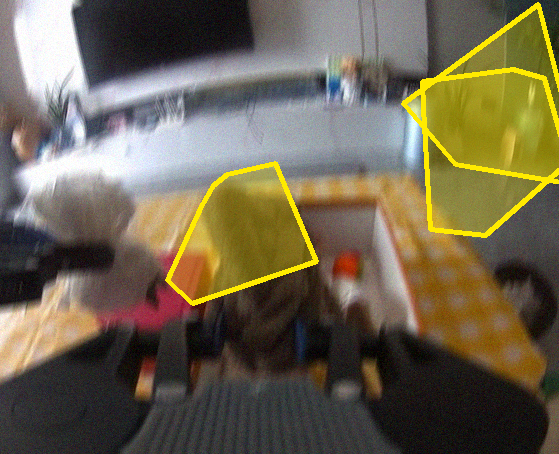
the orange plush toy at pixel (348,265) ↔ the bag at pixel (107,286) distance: 0.3 m
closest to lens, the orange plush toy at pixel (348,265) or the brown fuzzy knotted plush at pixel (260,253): The brown fuzzy knotted plush
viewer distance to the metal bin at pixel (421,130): 1.5 m
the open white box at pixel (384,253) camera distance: 0.4 m
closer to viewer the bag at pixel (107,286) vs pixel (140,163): The bag at pixel (107,286)
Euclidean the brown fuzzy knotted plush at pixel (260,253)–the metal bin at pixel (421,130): 1.7 m
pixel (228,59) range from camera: 1.7 m
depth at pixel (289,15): 1.5 m
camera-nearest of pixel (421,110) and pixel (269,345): Pixel (269,345)
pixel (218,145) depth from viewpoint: 1.8 m
